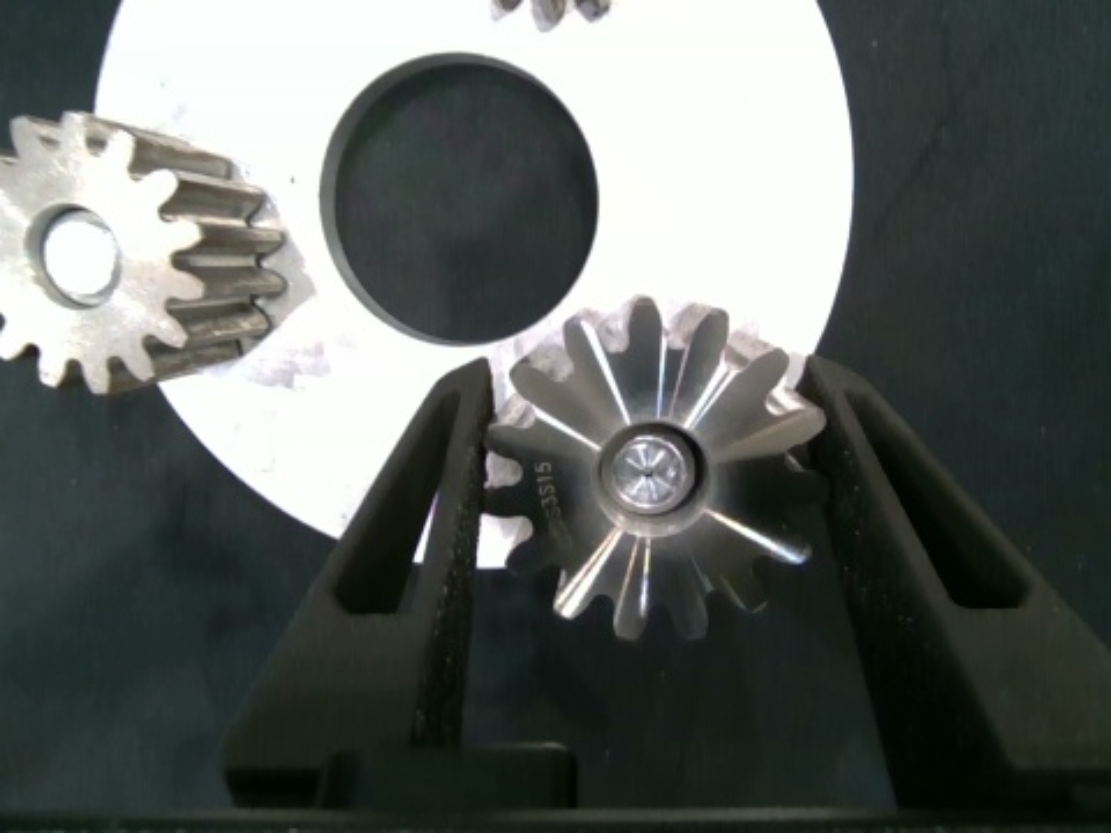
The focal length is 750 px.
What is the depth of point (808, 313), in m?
0.133
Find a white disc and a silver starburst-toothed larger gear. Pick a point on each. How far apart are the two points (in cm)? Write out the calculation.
White disc: pixel (695, 82), depth ≈ 12.7 cm
Silver starburst-toothed larger gear: pixel (653, 424), depth ≈ 10.8 cm
Difference across the image ≈ 5.9 cm
Depth difference = 12.7 - 10.8 = 1.9 cm
Straight-line distance = sqrt(difference across the image^2 + depth difference^2) = sqrt(5.9^2 + 1.9^2) = 6.2 cm
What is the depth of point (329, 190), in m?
0.140
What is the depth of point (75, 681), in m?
0.170
